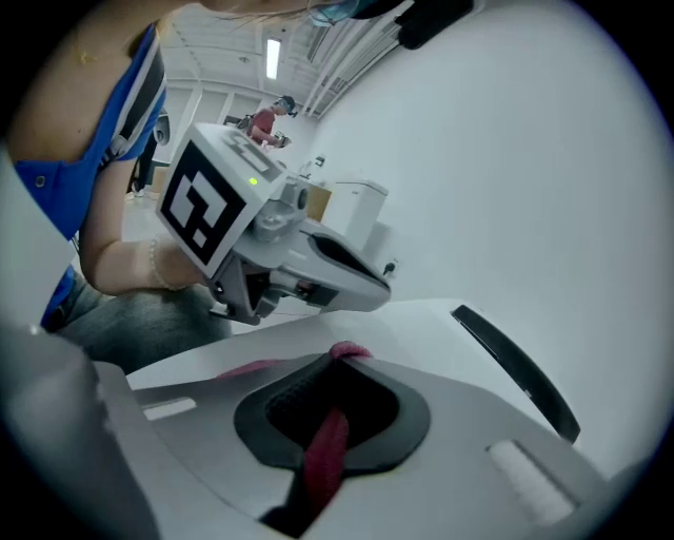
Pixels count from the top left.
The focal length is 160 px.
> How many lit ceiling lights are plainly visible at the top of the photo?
There is one lit ceiling light plainly visible.
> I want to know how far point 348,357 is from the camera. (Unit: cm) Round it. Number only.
10
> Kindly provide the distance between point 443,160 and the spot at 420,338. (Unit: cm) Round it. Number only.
71
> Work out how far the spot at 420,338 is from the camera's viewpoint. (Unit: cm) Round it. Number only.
18
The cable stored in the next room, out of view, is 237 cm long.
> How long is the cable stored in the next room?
The cable is 237 cm long.
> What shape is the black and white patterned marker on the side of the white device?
The marker is square.
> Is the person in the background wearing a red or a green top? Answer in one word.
Red
